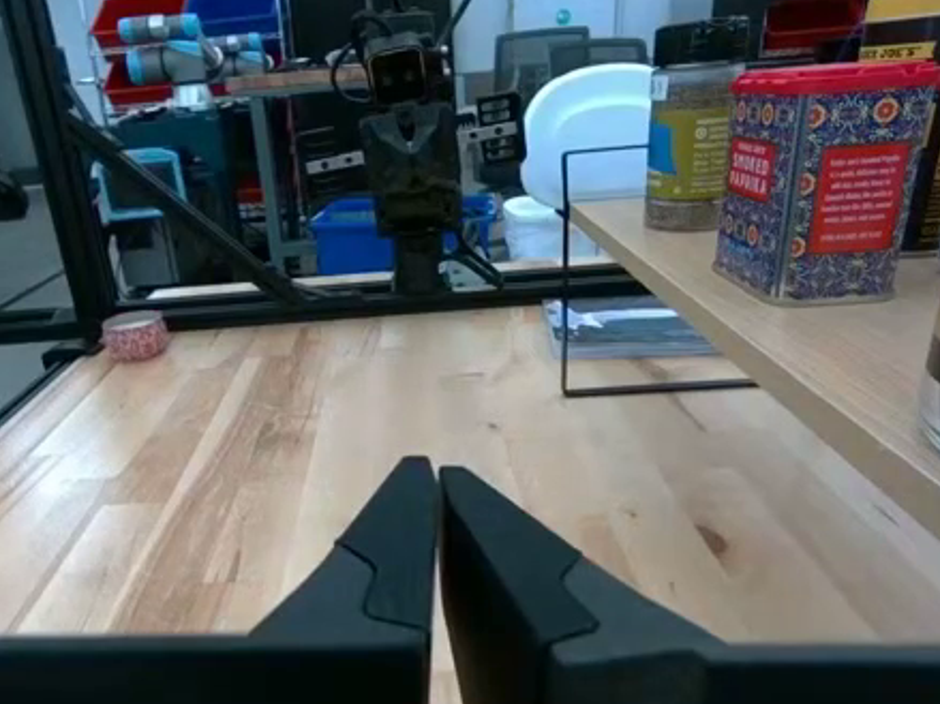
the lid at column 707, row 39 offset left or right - right: 15.6 centimetres
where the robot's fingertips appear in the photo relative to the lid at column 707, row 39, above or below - below
